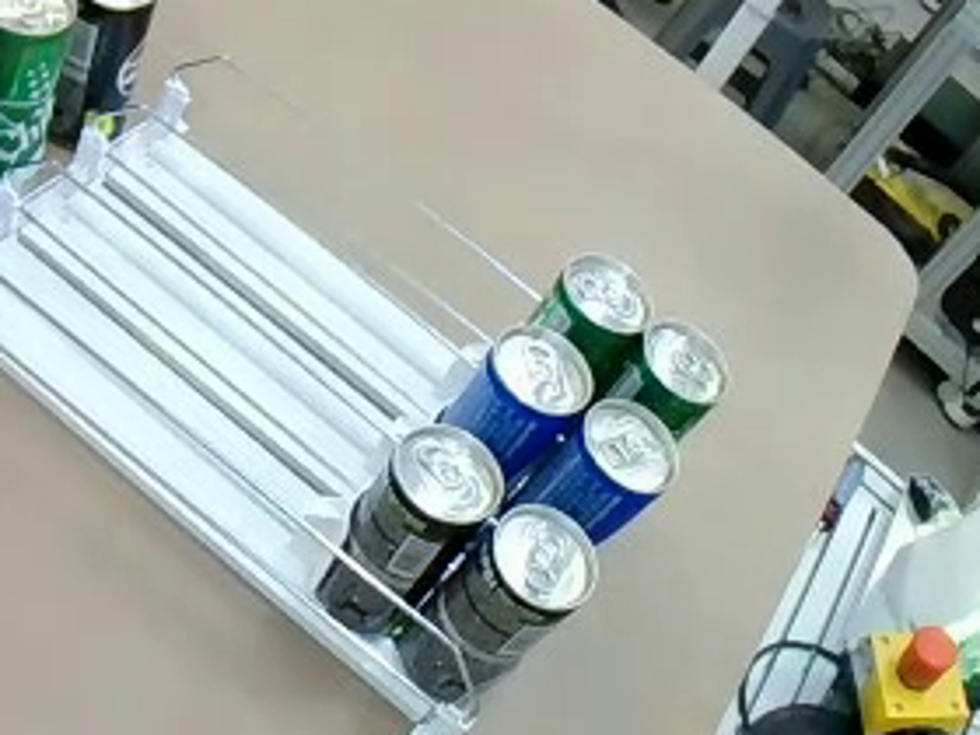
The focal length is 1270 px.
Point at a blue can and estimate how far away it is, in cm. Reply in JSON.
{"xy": [526, 390], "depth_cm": 57.3}
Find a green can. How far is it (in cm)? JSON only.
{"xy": [22, 29], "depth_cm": 59.6}
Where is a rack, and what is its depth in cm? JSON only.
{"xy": [246, 362], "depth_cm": 69.9}
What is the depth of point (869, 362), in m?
0.930
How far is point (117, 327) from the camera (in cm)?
68.0
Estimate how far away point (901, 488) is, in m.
1.095
